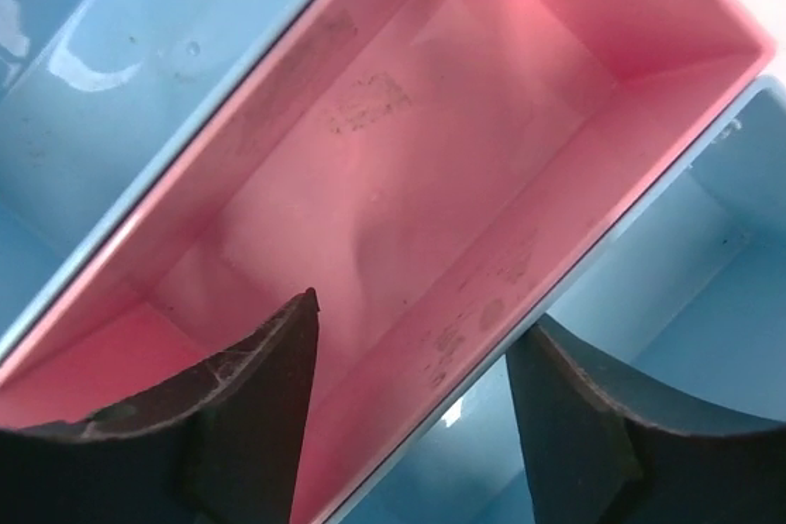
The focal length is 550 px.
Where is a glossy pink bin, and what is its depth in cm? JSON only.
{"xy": [520, 51], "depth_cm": 16.5}
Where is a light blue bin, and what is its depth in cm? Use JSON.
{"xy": [123, 6], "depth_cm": 16.6}
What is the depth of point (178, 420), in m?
0.07
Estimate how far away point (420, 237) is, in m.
0.17
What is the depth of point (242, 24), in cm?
16.9
